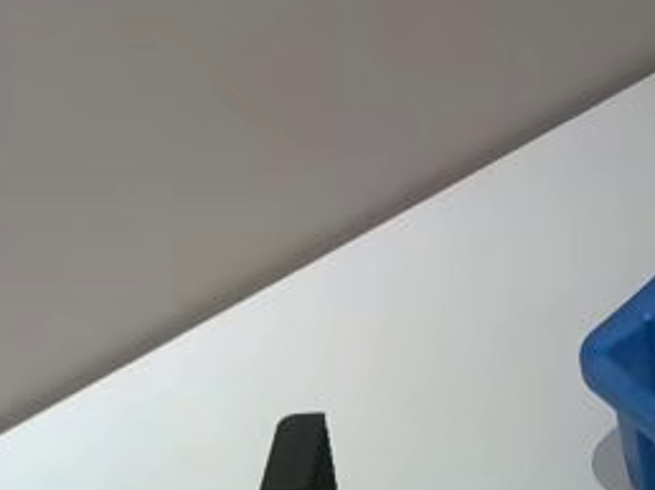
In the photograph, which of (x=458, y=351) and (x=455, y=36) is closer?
(x=458, y=351)

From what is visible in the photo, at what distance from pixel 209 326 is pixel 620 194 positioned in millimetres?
202

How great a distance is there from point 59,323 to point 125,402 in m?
0.045

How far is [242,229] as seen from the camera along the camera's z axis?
480 millimetres

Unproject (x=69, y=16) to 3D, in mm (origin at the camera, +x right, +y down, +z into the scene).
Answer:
(-97, -88, 395)

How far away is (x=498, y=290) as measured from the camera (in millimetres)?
449

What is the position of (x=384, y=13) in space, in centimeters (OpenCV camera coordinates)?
(2.6, -10.6, 45.5)

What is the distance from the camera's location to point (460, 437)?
39.8 centimetres

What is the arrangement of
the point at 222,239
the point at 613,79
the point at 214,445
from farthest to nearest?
the point at 613,79, the point at 222,239, the point at 214,445

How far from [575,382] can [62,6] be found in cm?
24.7

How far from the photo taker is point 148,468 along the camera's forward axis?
1.396 ft

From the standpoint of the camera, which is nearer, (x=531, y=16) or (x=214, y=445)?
(x=214, y=445)

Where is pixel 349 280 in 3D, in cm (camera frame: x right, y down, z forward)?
(1.1, 1.6, 47.5)

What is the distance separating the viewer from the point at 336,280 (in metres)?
0.477

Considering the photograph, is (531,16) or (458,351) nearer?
(458,351)

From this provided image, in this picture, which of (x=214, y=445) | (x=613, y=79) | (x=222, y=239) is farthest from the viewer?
(x=613, y=79)

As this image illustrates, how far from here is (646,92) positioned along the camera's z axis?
0.528m

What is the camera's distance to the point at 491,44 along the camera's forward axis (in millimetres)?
491

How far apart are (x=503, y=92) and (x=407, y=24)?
0.247 ft

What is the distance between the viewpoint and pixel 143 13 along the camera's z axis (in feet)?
1.335

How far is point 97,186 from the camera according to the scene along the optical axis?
1.433 ft

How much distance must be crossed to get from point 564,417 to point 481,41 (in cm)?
19.4

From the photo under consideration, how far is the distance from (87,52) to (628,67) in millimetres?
296
